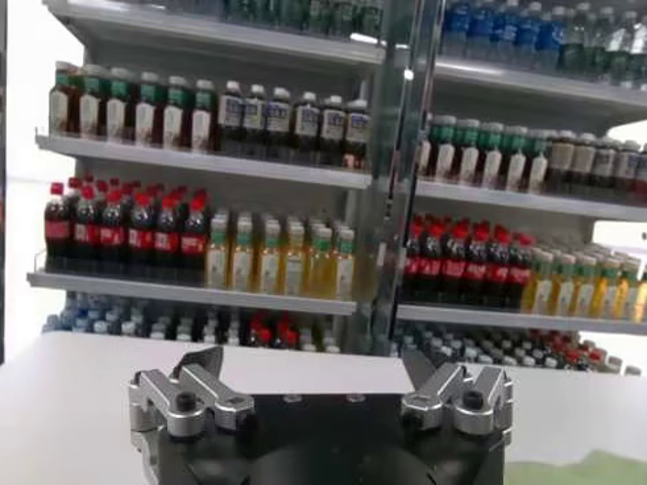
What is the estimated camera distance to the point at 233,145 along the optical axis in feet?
3.895

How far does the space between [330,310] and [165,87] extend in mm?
752

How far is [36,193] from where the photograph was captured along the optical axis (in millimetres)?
1548

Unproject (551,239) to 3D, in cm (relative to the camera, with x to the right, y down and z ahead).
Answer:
(84.6, -1.1, 168.9)

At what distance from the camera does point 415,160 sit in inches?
44.20

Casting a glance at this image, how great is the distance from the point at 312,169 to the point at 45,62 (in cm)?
111.7

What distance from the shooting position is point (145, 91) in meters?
1.122

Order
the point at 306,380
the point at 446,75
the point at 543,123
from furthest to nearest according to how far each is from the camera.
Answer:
the point at 543,123, the point at 446,75, the point at 306,380

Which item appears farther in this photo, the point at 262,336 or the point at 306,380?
the point at 262,336

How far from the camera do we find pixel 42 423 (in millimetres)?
410

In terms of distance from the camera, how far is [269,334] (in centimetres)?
124.0

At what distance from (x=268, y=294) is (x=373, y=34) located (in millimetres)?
786

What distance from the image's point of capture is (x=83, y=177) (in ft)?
4.472

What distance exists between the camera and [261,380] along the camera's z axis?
1.882 ft

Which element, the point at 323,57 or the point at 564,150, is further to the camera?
the point at 564,150

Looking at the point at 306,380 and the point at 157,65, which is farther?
the point at 157,65

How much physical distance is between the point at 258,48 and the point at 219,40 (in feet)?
0.358

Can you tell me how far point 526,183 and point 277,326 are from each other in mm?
870

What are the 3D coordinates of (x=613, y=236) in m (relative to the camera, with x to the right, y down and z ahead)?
(1.143, -0.022, 1.808)

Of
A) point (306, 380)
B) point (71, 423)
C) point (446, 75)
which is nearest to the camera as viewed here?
point (71, 423)

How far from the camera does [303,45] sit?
1.167 m

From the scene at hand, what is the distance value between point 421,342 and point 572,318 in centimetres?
45.8

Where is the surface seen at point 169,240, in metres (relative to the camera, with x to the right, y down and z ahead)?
(-0.418, -0.005, 1.147)
